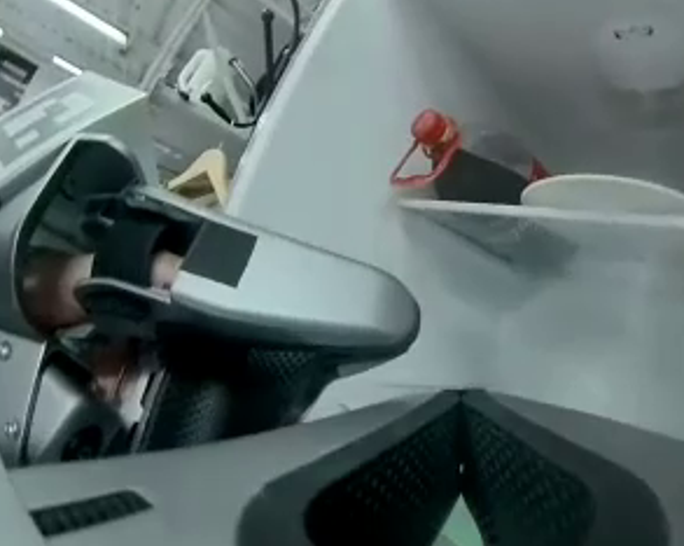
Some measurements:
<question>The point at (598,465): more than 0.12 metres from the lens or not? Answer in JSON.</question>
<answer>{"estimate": false}</answer>
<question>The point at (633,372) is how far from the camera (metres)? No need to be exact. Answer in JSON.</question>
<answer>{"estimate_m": 0.34}</answer>
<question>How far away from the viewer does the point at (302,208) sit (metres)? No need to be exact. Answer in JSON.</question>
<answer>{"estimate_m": 0.30}</answer>
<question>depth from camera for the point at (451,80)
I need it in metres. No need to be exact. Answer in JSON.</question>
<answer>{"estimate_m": 0.36}</answer>
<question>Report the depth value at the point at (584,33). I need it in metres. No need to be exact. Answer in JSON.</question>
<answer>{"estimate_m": 0.24}</answer>
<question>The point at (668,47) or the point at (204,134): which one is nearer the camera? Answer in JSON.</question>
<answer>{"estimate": "point at (668,47)"}</answer>
